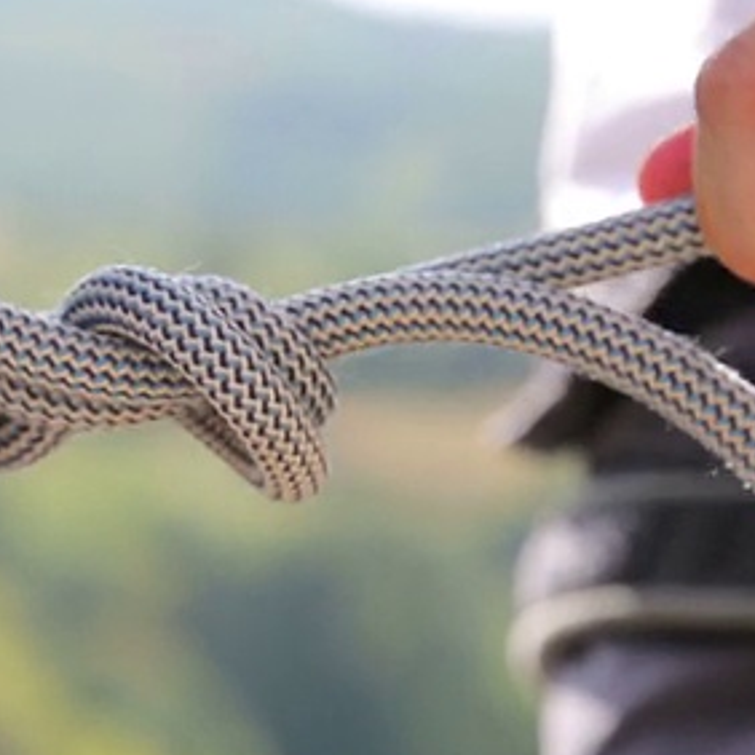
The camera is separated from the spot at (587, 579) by 31 inches.
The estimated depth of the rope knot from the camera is 24 inches.
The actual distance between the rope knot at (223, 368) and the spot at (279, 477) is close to 1 inch.
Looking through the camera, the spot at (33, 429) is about 25 inches away.
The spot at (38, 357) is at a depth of 24 inches.
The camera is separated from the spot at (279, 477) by 24 inches.
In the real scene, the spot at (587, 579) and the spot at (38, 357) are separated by 8 inches, point to point.
